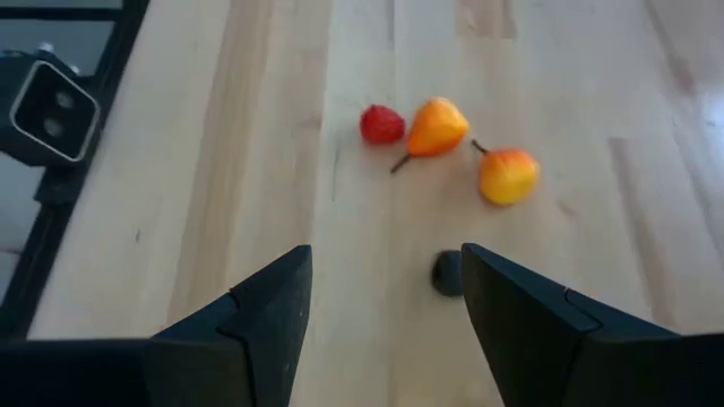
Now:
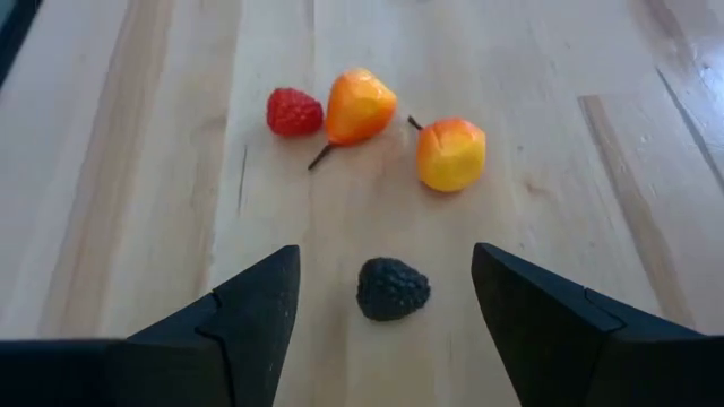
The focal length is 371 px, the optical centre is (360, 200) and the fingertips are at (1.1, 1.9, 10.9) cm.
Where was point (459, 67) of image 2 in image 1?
[515, 101]
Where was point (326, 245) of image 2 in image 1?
[402, 235]
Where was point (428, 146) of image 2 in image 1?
[494, 168]
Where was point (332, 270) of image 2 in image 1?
[407, 256]
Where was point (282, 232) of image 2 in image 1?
[367, 220]
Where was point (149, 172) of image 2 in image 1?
[258, 157]
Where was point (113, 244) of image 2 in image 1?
[232, 213]
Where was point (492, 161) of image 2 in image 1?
[540, 184]
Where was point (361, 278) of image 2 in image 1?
[436, 265]
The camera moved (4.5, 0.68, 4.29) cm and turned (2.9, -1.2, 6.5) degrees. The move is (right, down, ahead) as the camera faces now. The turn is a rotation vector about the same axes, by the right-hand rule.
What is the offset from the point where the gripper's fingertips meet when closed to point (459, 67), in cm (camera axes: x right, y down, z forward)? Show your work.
Same point in image 1: (515, 101)
Lens distortion: small
Without the rotation = (515, 101) rotated by (-2.9, 1.2, -6.5) degrees = (511, 103)
Shift in x = 511 - 459 = 52 px
Pixels from centre = 511 - 360 = 151 px
Depth = (focal length × move right - pixels from centre × move ahead) / shift = (371 × 4.5 - 151 × 4.29) / 52 = (1669.5 - 647.79) / 52 = 1021.71 / 52 = 19.6 cm
Right of the camera = (x - centre x) × depth / focal length = (459 - 360) × 19.6 / 371 = 5.2 cm
Down from the camera = (y - centre y) × depth / focal length = (67 - 200) × 19.6 / 371 = -7.0 cm
Offset = (right, down, depth) - fingertips = (5.2, -7.0, 19.6) - (1.1, 1.9, 10.9) = (4.1, -8.9, 8.7) cm
Is that point where the fingertips would close? no
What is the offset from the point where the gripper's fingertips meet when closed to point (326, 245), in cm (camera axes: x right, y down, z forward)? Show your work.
Same point in image 1: (402, 235)
Lens distortion: small
Without the rotation = (402, 235) rotated by (-2.9, 1.2, -6.5) degrees = (415, 249)
Shift in x = 415 - 326 = 89 px
Pixels from centre = 415 - 360 = 55 px
Depth = (focal length × move right - pixels from centre × move ahead) / shift = (371 × 4.5 - 55 × 4.29) / 89 = (1669.5 - 235.95) / 89 = 1433.55 / 89 = 16.1 cm
Right of the camera = (x - centre x) × depth / focal length = (326 - 360) × 16.1 / 371 = -1.5 cm
Down from the camera = (y - centre y) × depth / focal length = (245 - 200) × 16.1 / 371 = 2.0 cm
Offset = (right, down, depth) - fingertips = (-1.5, 2.0, 16.1) - (1.1, 1.9, 10.9) = (-2.6, 0.1, 5.2) cm
Is that point where the fingertips would close? no
